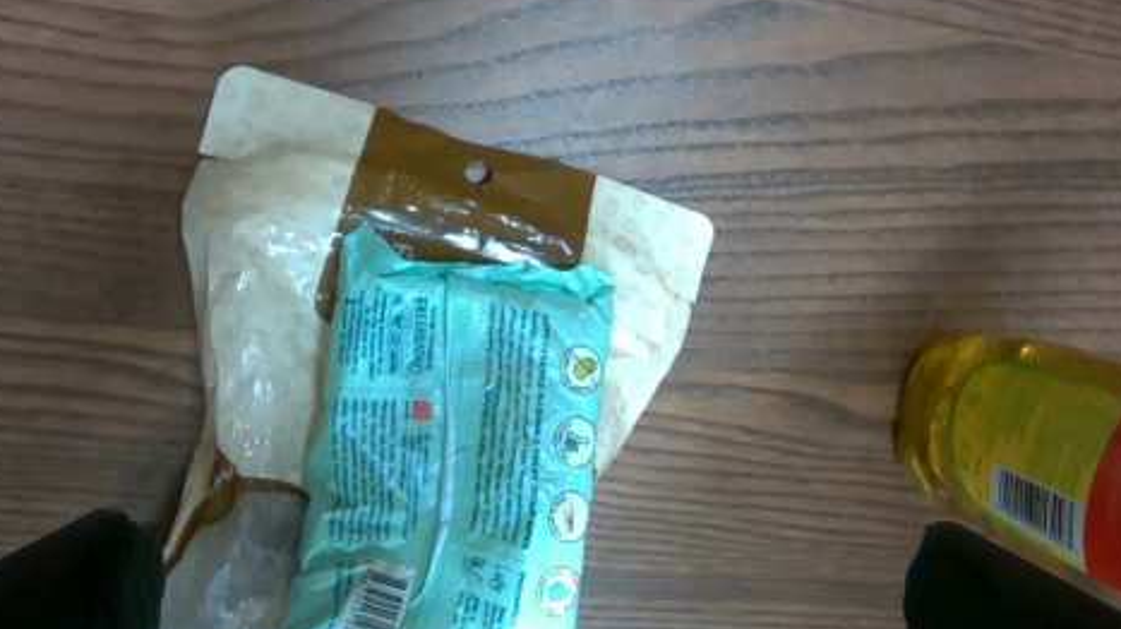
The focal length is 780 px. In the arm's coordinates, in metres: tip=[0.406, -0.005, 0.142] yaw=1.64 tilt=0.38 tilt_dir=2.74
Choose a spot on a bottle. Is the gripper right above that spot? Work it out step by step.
Bottle: pixel (1045, 435)
Going straight down, the gripper lands at: (445, 364)
Error right in the image ≈ 0.173 m
Error up in the image ≈ -0.024 m
Image right, in the arm's axes = (cos(yaw), sin(yaw)) = (cos(1.64), sin(1.64)) = (-0.069, 0.998)
Image up, in the arm's axes = (-sin(yaw), cos(yaw)) = (-0.998, -0.069)
Move = error right * image right + error up * image up = 0.173 * (-0.069, 0.998) + (-0.024) * (-0.998, -0.069) = (0.012, 0.174) m
Target = tip + move = (0.406, -0.005) + (0.012, 0.174) = (0.418, 0.169) m
Distance to move = sqrt(0.012^2 + 0.174^2) = 0.174 m
Lined up (within 0.02 m)? 0.174 >= 0.02, so no
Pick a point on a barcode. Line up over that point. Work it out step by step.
Barcode: pixel (1045, 512)
Going straight down, the gripper lands at: (445, 364)
Error right in the image ≈ 0.172 m
Error up in the image ≈ -0.046 m
Image right, in the arm's axes = (cos(yaw), sin(yaw)) = (cos(1.64), sin(1.64)) = (-0.069, 0.998)
Image up, in the arm's axes = (-sin(yaw), cos(yaw)) = (-0.998, -0.069)
Move = error right * image right + error up * image up = 0.172 * (-0.069, 0.998) + (-0.046) * (-0.998, -0.069) = (0.034, 0.175) m
Target = tip + move = (0.406, -0.005) + (0.034, 0.175) = (0.440, 0.170) m
Distance to move = sqrt(0.034^2 + 0.175^2) = 0.178 m
Lined up to begin with (within 0.02 m)? 0.178 >= 0.02, so no
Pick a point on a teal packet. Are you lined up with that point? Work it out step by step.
Teal packet: pixel (433, 608)
Going straight down, the gripper lands at: (445, 364)
Error right in the image ≈ -0.003 m
Error up in the image ≈ -0.062 m
Image right, in the arm's axes = (cos(yaw), sin(yaw)) = (cos(1.64), sin(1.64)) = (-0.069, 0.998)
Image up, in the arm's axes = (-sin(yaw), cos(yaw)) = (-0.998, -0.069)
Move = error right * image right + error up * image up = -0.003 * (-0.069, 0.998) + (-0.062) * (-0.998, -0.069) = (0.062, 0.001) m
Target = tip + move = (0.406, -0.005) + (0.062, 0.001) = (0.468, -0.004) m
Distance to move = sqrt(0.062^2 + 0.001^2) = 0.062 m
Lined up (within 0.02 m)? 0.062 >= 0.02, so no
